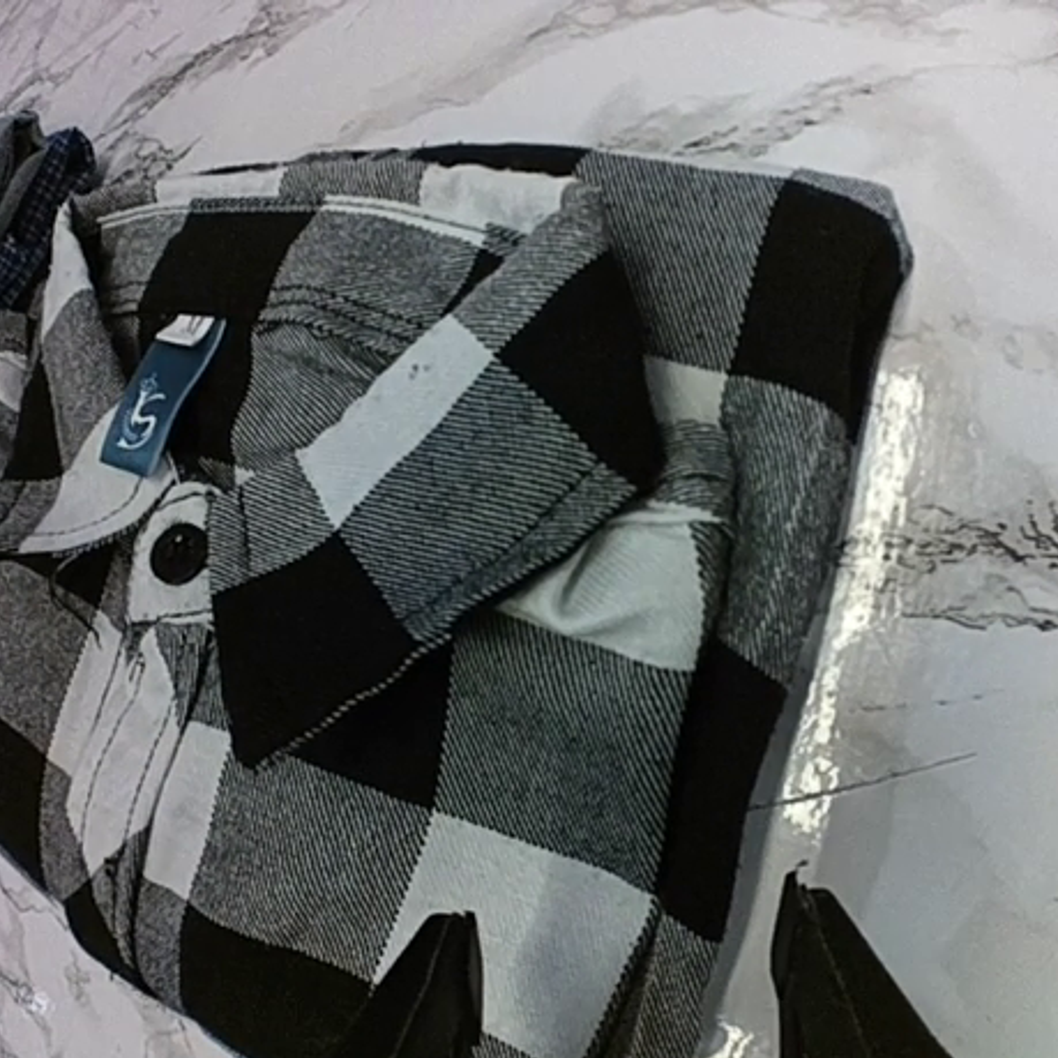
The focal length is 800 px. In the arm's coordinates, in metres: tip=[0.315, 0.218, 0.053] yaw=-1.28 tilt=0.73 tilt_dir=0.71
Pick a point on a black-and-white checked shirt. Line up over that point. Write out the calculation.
Black-and-white checked shirt: at (436, 632)
Spot straight below the gripper: (651, 914)
Error right in the picture: about -0.026 m
Error up in the picture: about 0.042 m
Picture right, in the arm's axes = (cos(yaw), sin(yaw)) = (cos(-1.28), sin(-1.28)) = (0.287, -0.958)
Picture up, in the arm's axes = (-sin(yaw), cos(yaw)) = (0.958, 0.287)
Move = error right * picture right + error up * picture up = -0.026 * (0.287, -0.958) + 0.042 * (0.958, 0.287) = (0.033, 0.037) m
New position = tip + move = (0.315, 0.218) + (0.033, 0.037) = (0.348, 0.255) m
Distance to move = sqrt(0.033^2 + 0.037^2) = 0.050 m
Lined up to begin with (within 0.02 m)? 0.050 >= 0.02, so no
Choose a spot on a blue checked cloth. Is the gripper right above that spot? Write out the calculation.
Blue checked cloth: at (67, 162)
Spot straight below the gripper: (651, 914)
Error right in the picture: about -0.223 m
Error up in the picture: about 0.225 m
Picture right, in the arm's axes = (cos(yaw), sin(yaw)) = (cos(-1.28), sin(-1.28)) = (0.287, -0.958)
Picture up, in the arm's axes = (-sin(yaw), cos(yaw)) = (0.958, 0.287)
Move = error right * picture right + error up * picture up = -0.223 * (0.287, -0.958) + 0.225 * (0.958, 0.287) = (0.152, 0.278) m
New position = tip + move = (0.315, 0.218) + (0.152, 0.278) = (0.467, 0.496) m
Distance to move = sqrt(0.152^2 + 0.278^2) = 0.317 m
Lined up (within 0.02 m)? 0.317 >= 0.02, so no
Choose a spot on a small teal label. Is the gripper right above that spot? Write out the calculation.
Small teal label: at (174, 367)
Spot straight below the gripper: (651, 914)
Error right in the picture: about -0.091 m
Error up in the picture: about 0.097 m
Picture right, in the arm's axes = (cos(yaw), sin(yaw)) = (cos(-1.28), sin(-1.28)) = (0.287, -0.958)
Picture up, in the arm's axes = (-sin(yaw), cos(yaw)) = (0.958, 0.287)
Move = error right * picture right + error up * picture up = -0.091 * (0.287, -0.958) + 0.097 * (0.958, 0.287) = (0.067, 0.115) m
New position = tip + move = (0.315, 0.218) + (0.067, 0.115) = (0.382, 0.333) m
Distance to move = sqrt(0.067^2 + 0.115^2) = 0.133 m
Lined up (within 0.02 m)? 0.133 >= 0.02, so no
